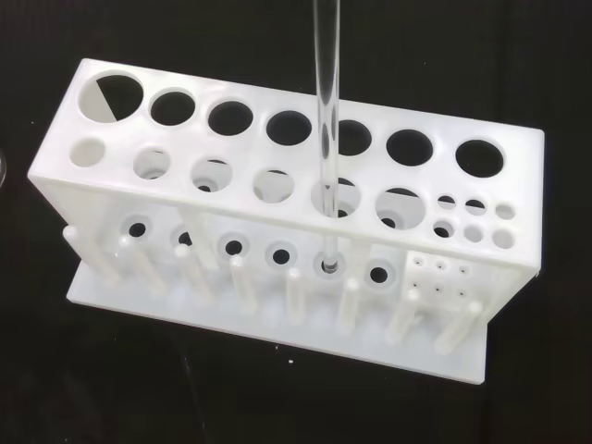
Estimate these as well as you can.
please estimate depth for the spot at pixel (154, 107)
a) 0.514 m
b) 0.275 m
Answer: b) 0.275 m
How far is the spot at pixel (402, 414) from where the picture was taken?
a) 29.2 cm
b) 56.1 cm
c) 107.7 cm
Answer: a) 29.2 cm
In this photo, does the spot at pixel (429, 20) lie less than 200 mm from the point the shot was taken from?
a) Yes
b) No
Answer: b) No
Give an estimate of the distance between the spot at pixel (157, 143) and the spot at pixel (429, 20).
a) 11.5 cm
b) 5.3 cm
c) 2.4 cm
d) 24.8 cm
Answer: d) 24.8 cm
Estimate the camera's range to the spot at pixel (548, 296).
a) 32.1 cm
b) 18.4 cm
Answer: a) 32.1 cm
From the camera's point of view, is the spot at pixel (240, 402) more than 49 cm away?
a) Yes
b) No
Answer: b) No
